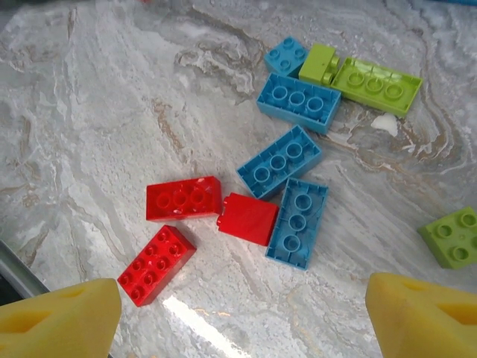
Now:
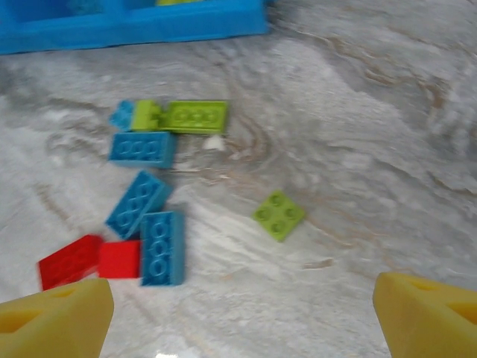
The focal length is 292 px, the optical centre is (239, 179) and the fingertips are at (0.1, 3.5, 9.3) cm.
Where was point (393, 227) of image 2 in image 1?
out of view
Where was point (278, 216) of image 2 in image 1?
[461, 239]
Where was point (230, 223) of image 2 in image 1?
[382, 222]
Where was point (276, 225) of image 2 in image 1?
[458, 250]
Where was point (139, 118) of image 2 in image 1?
[311, 66]
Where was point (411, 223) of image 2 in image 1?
out of view
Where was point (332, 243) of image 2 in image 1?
out of view
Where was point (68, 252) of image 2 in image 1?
[183, 188]
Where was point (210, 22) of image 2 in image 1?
out of view
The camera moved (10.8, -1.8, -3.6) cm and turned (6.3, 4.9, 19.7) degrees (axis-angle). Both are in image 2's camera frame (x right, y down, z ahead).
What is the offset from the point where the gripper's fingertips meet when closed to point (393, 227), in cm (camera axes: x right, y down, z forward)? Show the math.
Same point in image 1: out of view, so can't triangulate
Depth ≈ 22.6 cm
Right of the camera = (x − centre x) × depth / focal length = (393 − 239) × 22.6 / 292 = 11.9 cm
Down from the camera = (y − centre y) × depth / focal length = (227 − 179) × 22.6 / 292 = 3.7 cm
Offset = (right, down, depth) − fingertips = (11.9, 3.7, 22.6) − (0.1, 3.5, 9.3) = (11.8, 0.2, 13.3) cm
Between the fingers? no
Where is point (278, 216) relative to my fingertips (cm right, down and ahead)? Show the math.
Same point in image 1: (461, 239)
Lens distortion: small
With the camera's turn undone = (461, 239) rotated by (-6.3, -4.9, -19.7) degrees = (439, 196)
Disparity in x = 439 − 278 = 161 px
Pixels from centre = 439 − 239 = 200 px
Depth = (focal length × move right − pixels from centre × move ahead) / disparity = (292 × 10.8 − 200 × (-3.6)) / 161 = (3153.6 − (-720)) / 161 = 3873.6 / 161 = 24.1 cm
Right of the camera = (x − centre x) × depth / focal length = (278 − 239) × 24.1 / 292 = 3.2 cm
Down from the camera = (y − centre y) × depth / focal length = (216 − 179) × 24.1 / 292 = 3.1 cm
Offset = (right, down, depth) − fingertips = (3.2, 3.1, 24.1) − (0.1, 3.5, 9.3) = (3.1, -0.4, 14.8) cm
Between the fingers? no
